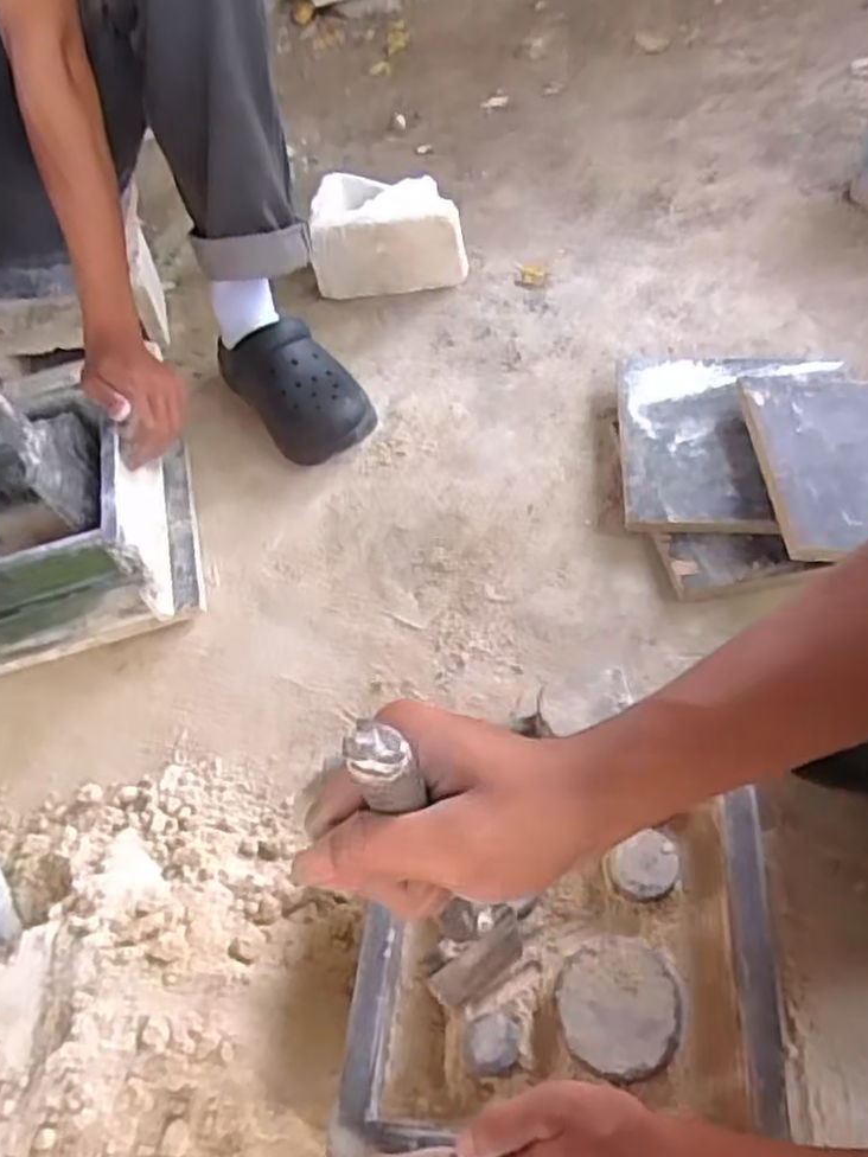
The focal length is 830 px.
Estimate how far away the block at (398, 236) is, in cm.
112.9
